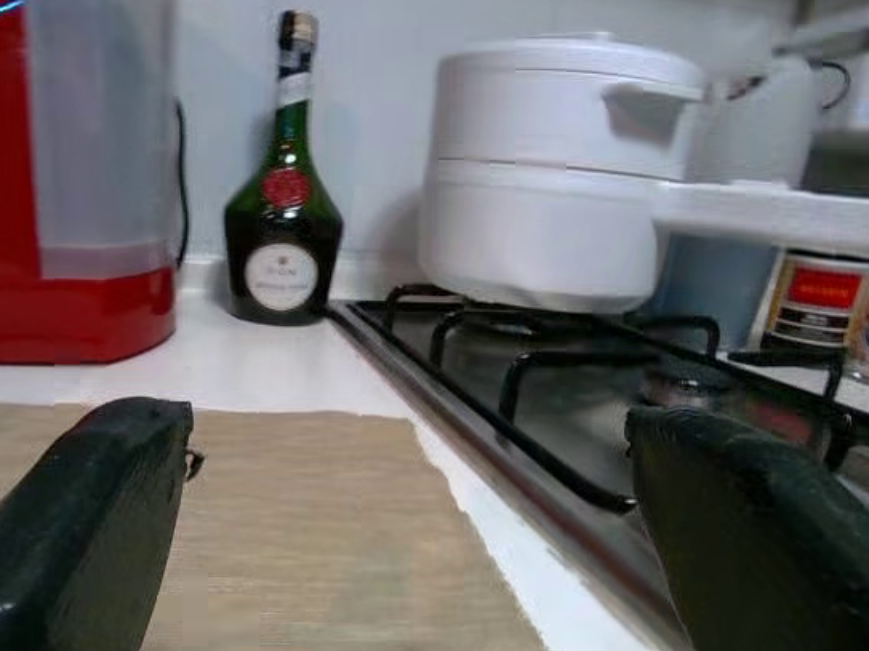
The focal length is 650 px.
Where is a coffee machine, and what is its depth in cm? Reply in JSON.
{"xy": [21, 243], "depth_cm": 36.6}
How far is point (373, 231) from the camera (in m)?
0.654
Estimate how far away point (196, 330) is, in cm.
50.7
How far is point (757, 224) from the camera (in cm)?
40.5
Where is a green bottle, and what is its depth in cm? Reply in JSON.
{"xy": [285, 224], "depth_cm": 51.9}
